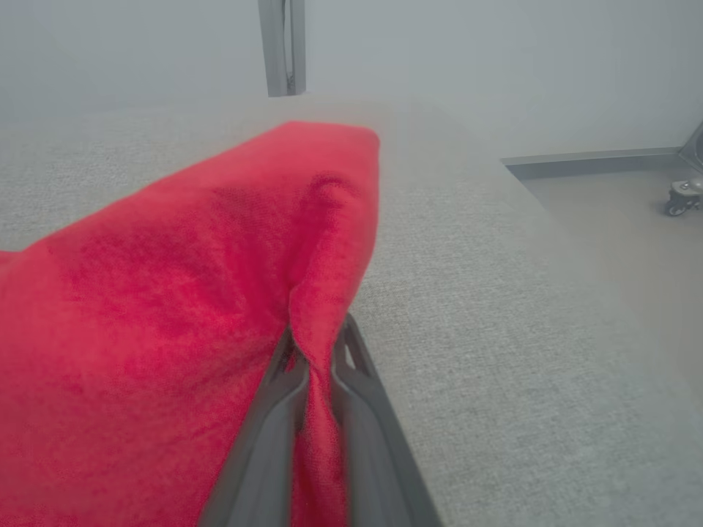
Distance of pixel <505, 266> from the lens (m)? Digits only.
0.211
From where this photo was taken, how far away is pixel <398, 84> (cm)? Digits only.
66.9
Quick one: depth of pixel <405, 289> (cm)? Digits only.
18.9
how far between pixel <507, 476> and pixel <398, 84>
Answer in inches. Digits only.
26.1
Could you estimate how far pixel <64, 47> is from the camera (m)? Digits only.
0.492
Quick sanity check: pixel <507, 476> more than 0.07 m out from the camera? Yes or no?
yes
